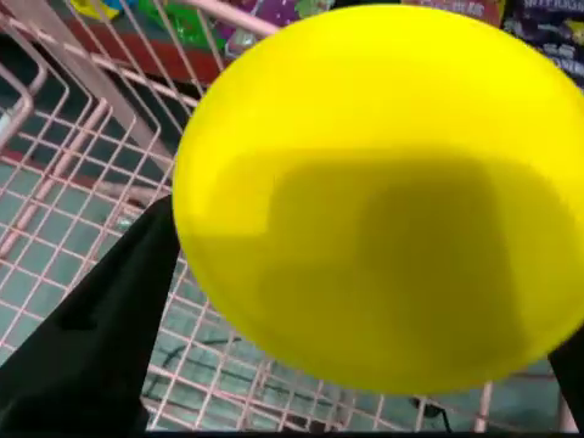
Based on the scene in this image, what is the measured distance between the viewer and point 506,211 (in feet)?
0.21

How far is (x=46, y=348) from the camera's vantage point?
77 mm

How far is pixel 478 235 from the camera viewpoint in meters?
0.06

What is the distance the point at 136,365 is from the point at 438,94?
0.09 m

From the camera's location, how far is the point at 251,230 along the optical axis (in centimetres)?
7.2

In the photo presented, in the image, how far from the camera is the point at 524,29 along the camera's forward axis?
445 mm

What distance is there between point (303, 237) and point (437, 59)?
1.68 inches

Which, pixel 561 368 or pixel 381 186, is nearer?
pixel 381 186

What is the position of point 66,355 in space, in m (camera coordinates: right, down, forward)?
(-0.042, 0.026, 0.076)

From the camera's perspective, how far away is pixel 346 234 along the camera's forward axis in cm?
6.7

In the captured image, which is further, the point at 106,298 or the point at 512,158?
the point at 106,298

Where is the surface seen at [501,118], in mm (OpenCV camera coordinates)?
(38, -18, 68)

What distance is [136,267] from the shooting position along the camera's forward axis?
98mm

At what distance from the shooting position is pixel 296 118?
7.4 centimetres

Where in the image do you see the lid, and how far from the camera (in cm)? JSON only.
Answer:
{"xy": [398, 194], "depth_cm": 6.7}
